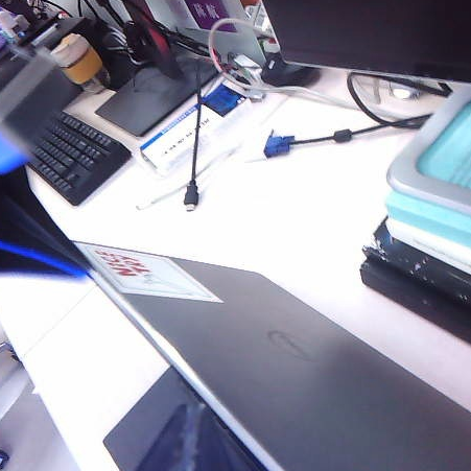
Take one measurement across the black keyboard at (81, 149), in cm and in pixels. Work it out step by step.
True size: about 13.0 cm
Opposite edges: (50, 184), (99, 131)
Size in the image = sqrt((99 - 50)^2 + (184 - 131)^2) = 72 px
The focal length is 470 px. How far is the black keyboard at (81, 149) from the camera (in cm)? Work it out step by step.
Depth = focal length * true size / size in the image = 470 * 13.0 / 72 = 84.9 cm
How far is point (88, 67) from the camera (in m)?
1.08
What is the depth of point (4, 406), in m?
1.67
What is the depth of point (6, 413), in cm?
164.3
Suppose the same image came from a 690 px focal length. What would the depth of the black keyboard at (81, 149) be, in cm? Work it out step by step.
Depth = focal length * true size / size in the image = 690 * 13.0 / 72 = 124.6 cm
